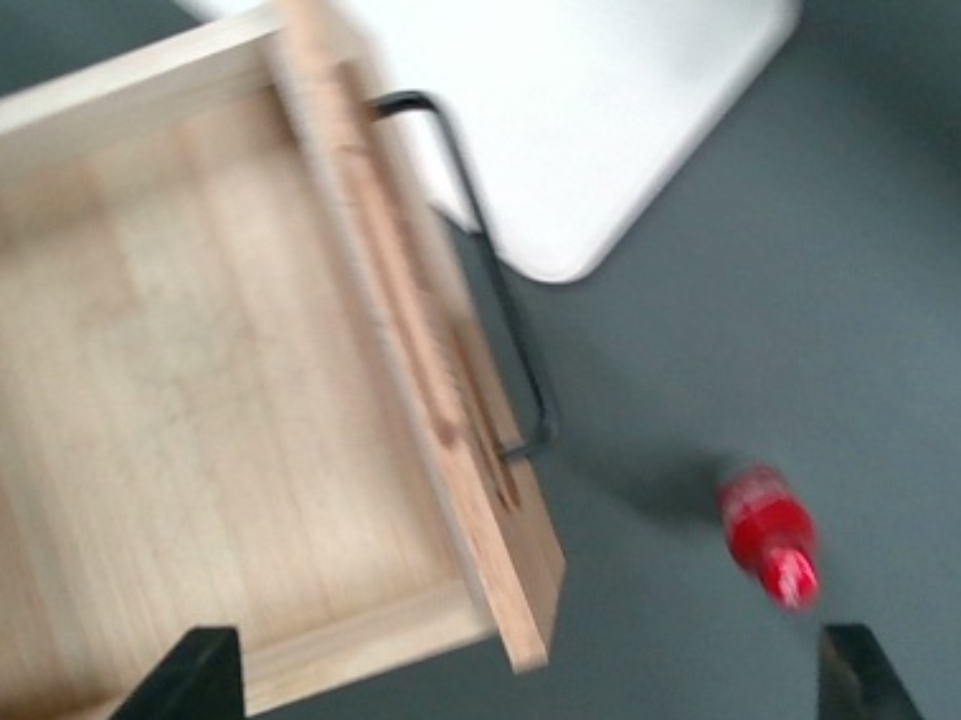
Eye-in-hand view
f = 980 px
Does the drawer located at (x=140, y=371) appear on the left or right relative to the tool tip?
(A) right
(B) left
(B) left
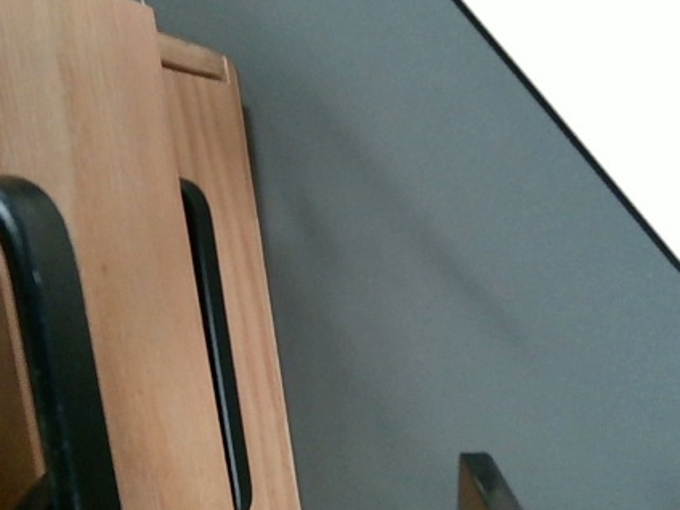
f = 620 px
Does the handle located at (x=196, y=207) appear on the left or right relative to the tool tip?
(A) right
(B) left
(B) left
